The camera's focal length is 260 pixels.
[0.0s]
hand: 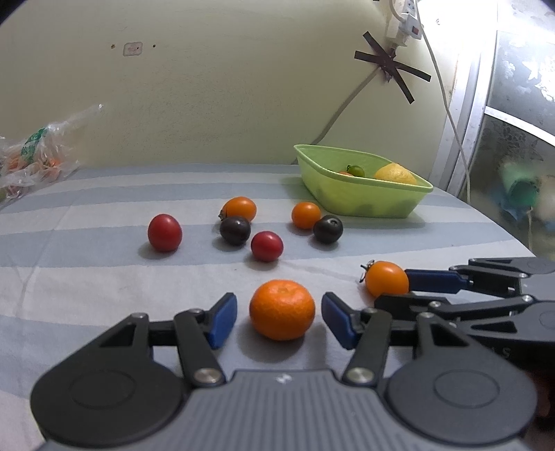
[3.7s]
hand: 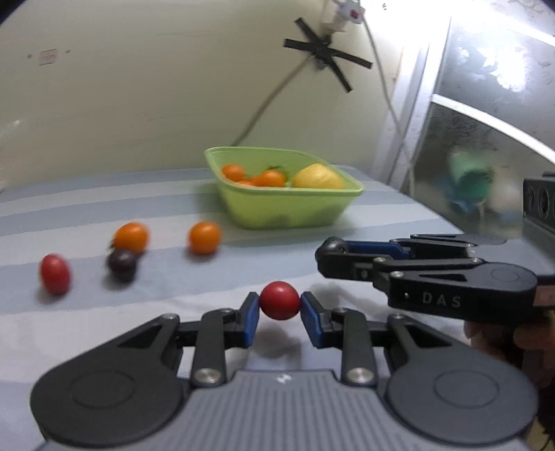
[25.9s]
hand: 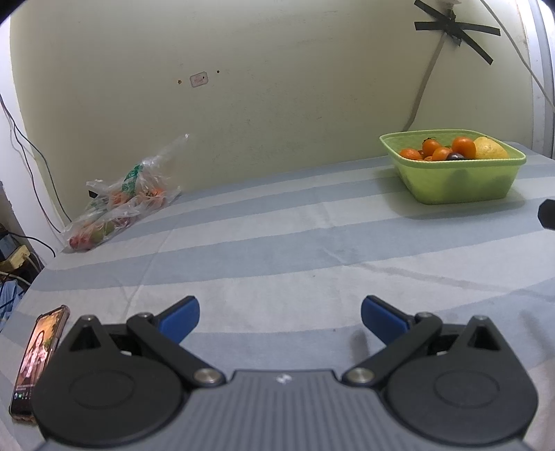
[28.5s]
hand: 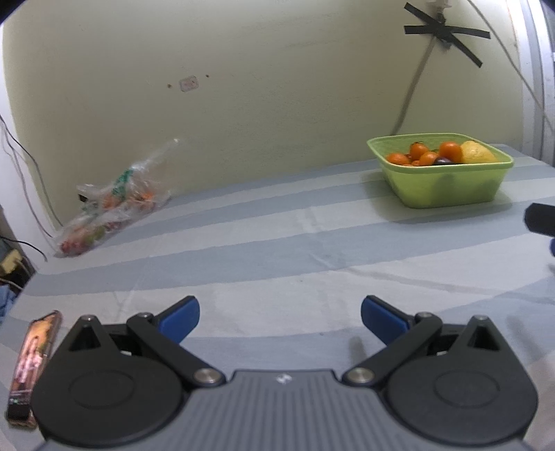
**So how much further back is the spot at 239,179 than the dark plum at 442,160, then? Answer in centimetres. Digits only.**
27.8

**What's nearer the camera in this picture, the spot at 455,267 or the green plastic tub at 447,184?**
spot at 455,267

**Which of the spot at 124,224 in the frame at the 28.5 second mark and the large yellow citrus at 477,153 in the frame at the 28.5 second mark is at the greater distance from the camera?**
spot at 124,224 in the frame at the 28.5 second mark

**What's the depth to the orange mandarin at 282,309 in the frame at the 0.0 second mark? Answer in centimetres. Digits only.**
13.2

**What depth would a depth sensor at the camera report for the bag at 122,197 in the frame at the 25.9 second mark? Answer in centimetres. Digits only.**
45.1

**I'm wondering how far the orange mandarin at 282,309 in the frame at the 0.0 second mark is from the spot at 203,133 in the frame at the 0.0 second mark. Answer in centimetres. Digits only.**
40.5

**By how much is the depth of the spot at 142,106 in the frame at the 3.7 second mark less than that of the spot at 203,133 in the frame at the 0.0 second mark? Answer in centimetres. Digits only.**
9.2

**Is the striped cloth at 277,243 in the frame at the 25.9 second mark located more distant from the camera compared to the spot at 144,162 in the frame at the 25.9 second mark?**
no

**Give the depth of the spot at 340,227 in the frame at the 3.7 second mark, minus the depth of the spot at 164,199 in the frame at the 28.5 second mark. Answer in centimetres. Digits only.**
-17.3

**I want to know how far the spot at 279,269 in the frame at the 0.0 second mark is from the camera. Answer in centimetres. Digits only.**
21.3

